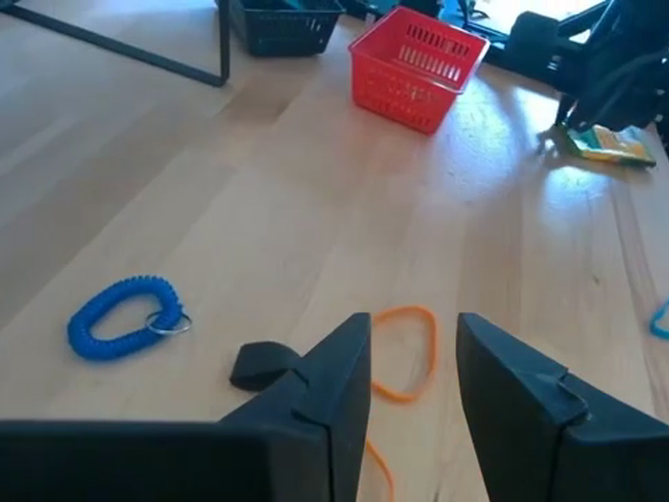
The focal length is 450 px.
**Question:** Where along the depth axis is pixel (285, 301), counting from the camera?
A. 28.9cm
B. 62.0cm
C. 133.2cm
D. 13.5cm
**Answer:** A

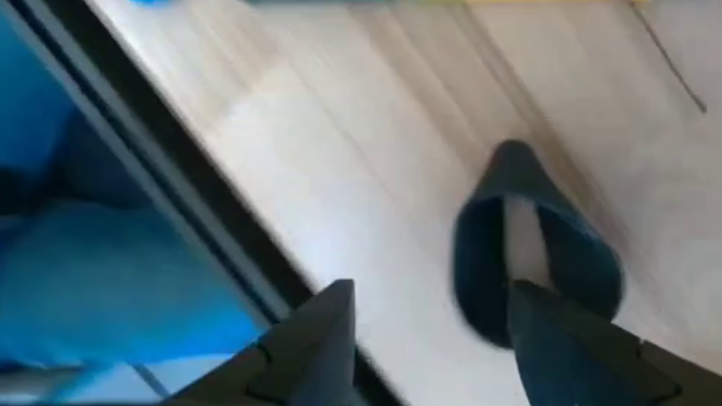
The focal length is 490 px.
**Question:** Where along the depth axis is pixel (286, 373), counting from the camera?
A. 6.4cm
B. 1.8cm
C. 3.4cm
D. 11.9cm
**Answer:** A

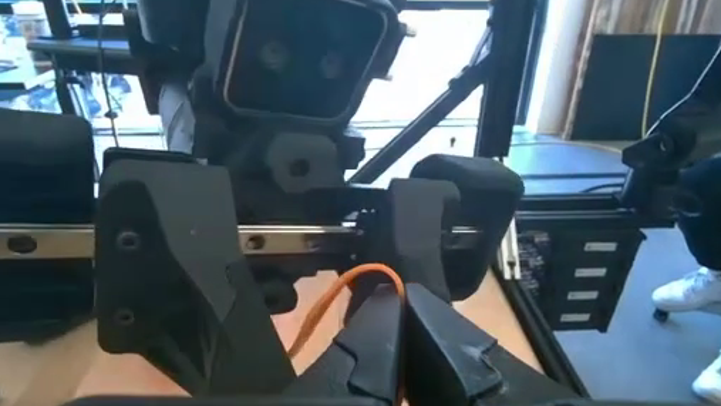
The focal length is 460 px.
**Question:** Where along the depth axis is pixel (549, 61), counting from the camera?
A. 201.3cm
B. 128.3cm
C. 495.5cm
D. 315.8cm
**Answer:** D

